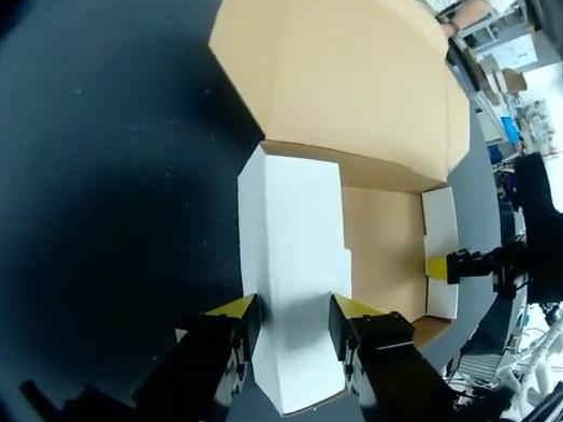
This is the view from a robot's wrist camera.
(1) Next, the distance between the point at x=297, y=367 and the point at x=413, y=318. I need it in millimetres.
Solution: Roughly 162 mm in a straight line.
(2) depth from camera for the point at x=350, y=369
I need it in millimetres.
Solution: Around 69 mm.
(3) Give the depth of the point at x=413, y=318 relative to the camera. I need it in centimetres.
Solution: Roughly 18.8 cm.
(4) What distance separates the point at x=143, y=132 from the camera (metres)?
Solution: Around 0.116 m.
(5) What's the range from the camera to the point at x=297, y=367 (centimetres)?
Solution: 9.6 cm from the camera.
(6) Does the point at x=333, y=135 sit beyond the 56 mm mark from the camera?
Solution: Yes
